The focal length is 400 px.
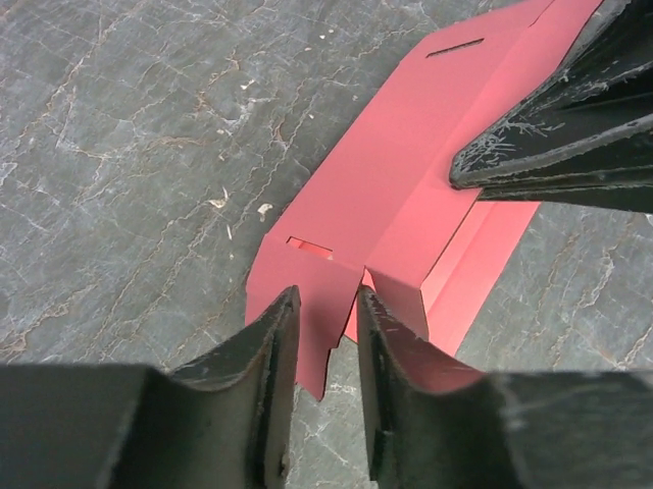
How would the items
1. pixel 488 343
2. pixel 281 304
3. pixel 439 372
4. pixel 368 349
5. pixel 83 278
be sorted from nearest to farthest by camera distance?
pixel 439 372
pixel 368 349
pixel 281 304
pixel 83 278
pixel 488 343

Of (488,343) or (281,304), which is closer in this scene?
(281,304)

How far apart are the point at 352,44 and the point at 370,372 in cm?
21.9

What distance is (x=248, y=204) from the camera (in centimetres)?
22.0

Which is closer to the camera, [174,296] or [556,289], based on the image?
[174,296]

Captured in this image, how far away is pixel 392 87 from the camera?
20.1 centimetres

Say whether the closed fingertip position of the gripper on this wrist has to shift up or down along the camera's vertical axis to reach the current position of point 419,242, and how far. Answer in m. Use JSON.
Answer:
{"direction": "up", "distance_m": 0.020}

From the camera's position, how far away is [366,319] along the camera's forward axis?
0.115 meters

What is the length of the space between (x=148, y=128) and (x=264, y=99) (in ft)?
0.219

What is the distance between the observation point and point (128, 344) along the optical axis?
19.7cm

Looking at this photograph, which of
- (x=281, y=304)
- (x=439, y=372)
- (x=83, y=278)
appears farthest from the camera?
(x=83, y=278)

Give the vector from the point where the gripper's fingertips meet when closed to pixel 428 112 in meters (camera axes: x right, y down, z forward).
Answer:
(0.042, -0.075, 0.018)

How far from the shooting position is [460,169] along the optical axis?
13.2 centimetres

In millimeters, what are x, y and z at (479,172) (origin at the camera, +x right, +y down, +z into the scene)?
(47, -23, 127)

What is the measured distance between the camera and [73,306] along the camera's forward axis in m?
0.196

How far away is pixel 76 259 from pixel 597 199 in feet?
0.742

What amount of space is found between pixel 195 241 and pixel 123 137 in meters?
0.070

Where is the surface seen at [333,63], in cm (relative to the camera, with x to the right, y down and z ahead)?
(0.0, -11.2, 24.5)

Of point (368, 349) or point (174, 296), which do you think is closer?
point (368, 349)

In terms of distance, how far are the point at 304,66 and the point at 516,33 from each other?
123mm

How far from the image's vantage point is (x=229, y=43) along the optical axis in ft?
0.775

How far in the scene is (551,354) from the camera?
232mm

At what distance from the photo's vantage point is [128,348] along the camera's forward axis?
196 millimetres

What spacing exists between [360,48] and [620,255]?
0.692 ft

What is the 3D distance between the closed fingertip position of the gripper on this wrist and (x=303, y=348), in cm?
2.1

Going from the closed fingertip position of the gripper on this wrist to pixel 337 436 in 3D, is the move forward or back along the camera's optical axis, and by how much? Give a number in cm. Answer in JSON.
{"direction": "forward", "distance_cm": 5.5}

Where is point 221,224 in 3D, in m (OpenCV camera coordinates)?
(-0.060, -0.011, 0.216)
